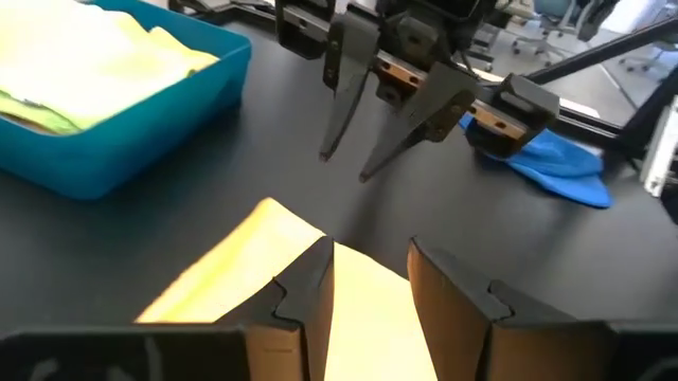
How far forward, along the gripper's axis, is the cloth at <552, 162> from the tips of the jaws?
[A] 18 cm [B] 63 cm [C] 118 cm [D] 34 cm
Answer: D
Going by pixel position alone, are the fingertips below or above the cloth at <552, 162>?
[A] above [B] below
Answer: B
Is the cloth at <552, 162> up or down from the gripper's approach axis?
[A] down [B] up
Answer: A
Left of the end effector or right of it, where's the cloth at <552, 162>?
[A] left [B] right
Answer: B
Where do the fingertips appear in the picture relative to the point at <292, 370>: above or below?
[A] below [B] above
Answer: B
